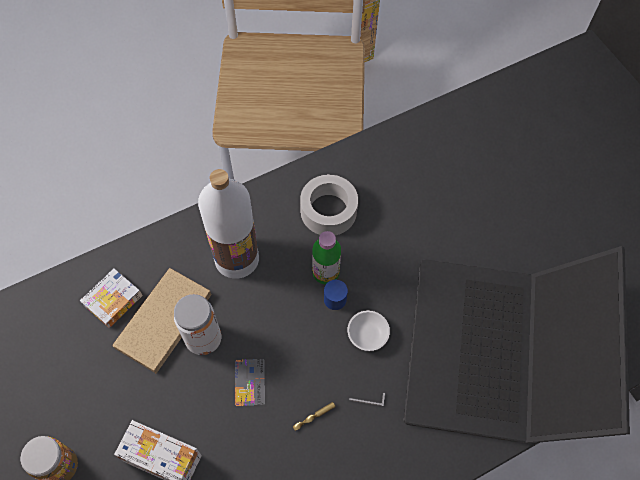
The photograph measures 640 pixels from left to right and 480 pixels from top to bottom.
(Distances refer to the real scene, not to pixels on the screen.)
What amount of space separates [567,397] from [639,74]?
80.2 cm

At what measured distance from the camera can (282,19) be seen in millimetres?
2941

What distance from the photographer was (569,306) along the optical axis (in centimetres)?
133.8

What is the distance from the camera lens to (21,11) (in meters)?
2.95

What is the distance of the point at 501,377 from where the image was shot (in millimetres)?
1354

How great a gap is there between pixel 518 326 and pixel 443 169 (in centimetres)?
37.1

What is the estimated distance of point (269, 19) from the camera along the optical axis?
9.647 ft

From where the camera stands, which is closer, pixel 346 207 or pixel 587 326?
pixel 587 326

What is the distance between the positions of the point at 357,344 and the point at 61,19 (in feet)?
7.14

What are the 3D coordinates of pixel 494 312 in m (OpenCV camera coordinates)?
(0.332, 0.138, 1.410)

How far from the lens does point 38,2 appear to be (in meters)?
2.97

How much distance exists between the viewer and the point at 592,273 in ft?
4.34

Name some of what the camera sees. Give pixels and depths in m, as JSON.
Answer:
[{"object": "jar", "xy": [197, 324], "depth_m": 1.255}]

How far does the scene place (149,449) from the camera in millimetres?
1238

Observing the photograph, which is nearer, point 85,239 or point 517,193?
point 517,193

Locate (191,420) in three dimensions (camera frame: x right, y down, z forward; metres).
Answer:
(-0.230, 0.323, 1.328)

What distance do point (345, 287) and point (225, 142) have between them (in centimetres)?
89.0

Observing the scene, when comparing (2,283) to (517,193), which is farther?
(2,283)
